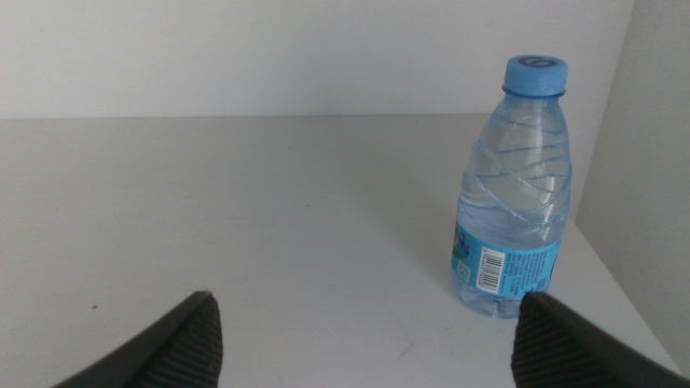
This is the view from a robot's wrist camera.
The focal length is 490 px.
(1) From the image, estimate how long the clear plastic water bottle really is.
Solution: 6.4in
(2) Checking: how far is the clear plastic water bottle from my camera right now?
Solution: 10.8in
